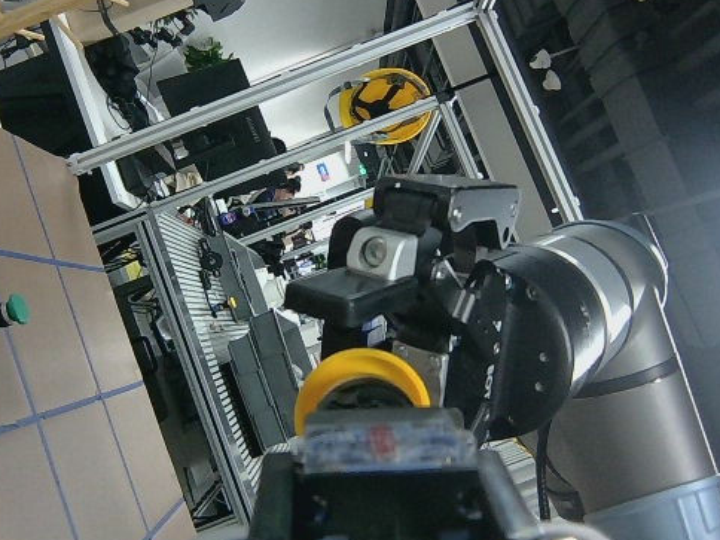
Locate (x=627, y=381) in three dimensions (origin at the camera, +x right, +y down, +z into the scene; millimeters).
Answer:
(142, 59, 378)

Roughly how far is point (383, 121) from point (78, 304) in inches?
45.12

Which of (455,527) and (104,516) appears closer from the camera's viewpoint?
(455,527)

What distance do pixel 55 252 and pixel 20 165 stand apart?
0.160m

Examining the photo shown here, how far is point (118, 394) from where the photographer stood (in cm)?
122.4

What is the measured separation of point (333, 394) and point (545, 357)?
0.384 feet

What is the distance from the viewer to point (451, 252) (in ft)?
0.821

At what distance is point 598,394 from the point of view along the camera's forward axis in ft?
1.251

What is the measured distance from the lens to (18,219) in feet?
3.529

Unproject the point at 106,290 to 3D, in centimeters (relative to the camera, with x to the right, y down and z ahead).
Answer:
(-50.8, 4.2, 136.2)

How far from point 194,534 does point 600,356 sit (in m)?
1.223

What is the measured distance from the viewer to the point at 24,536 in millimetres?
781

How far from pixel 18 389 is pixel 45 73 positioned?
1477 millimetres

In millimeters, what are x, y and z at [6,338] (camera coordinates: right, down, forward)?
(-471, 91, 902)

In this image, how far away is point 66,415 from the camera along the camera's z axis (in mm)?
993

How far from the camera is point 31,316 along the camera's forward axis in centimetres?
100.0

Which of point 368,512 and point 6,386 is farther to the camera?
point 6,386

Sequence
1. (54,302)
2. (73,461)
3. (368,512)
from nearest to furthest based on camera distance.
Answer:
(368,512) < (73,461) < (54,302)

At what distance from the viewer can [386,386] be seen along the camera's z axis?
7.27 inches

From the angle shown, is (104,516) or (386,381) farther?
(104,516)

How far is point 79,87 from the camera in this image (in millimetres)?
2009

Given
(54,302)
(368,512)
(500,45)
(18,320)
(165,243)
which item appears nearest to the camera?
(368,512)
